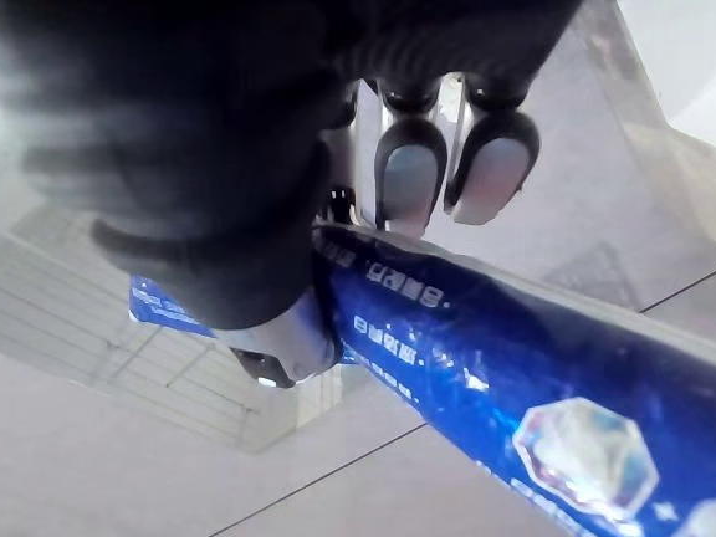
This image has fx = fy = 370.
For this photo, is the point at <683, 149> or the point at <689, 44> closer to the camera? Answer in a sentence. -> Comparing how far the point at <683, 149> and the point at <689, 44> are from the camera, the nearer is the point at <689, 44>.
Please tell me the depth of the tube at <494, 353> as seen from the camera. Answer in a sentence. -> Along the camera's viewing axis, the tube at <494, 353> is 7.1 cm out.
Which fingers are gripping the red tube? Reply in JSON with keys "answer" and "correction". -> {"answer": "black and silver robotic fingers", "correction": "the tube is blue, not red"}
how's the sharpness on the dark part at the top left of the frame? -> blurry, out of focus
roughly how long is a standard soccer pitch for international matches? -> It's about 100 to 110 metres long.
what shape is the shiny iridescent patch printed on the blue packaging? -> roughly octagonal, gem-like
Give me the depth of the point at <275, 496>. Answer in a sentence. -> The point at <275, 496> lies at roughly 60.3 cm from the camera.
